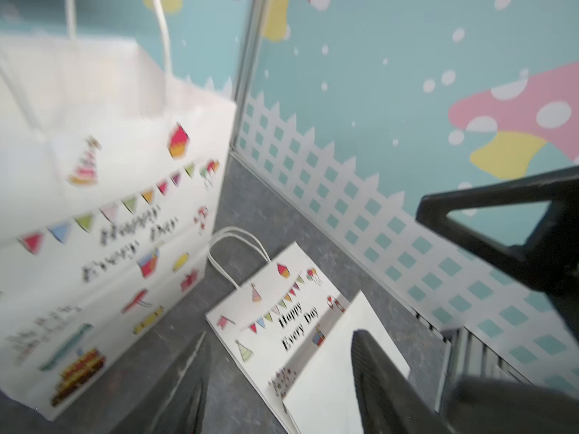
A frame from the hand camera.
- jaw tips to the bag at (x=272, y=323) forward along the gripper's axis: 19.5 cm.
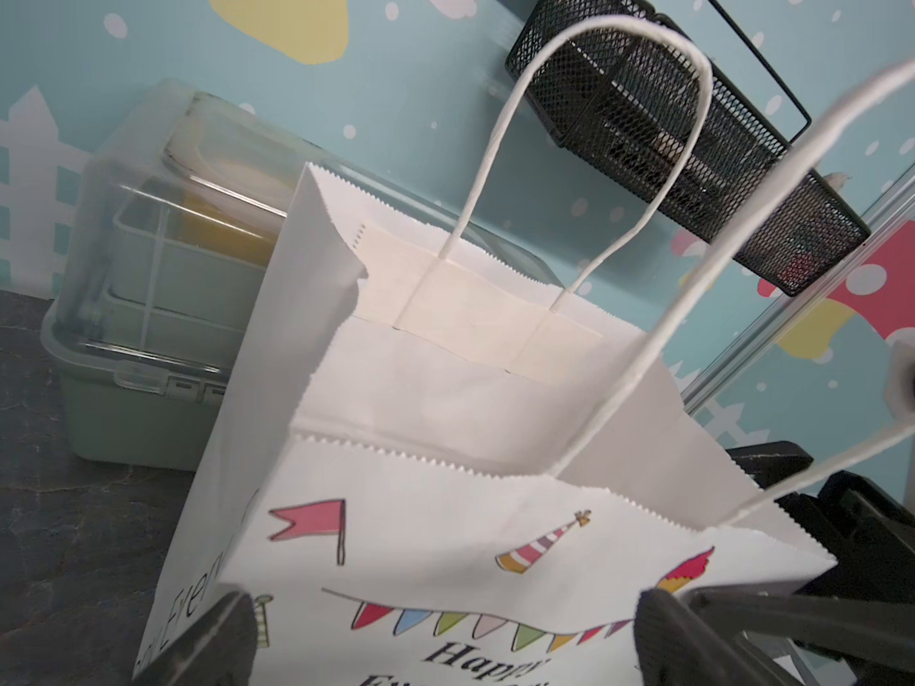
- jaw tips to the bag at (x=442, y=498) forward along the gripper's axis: 1.1 cm.
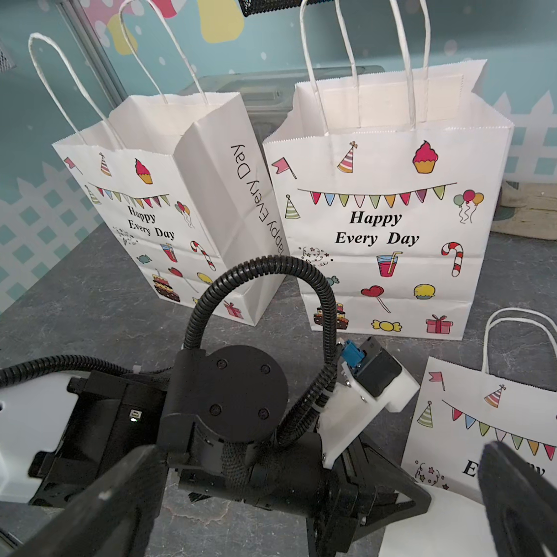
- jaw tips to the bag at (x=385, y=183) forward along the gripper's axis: 25.2 cm.
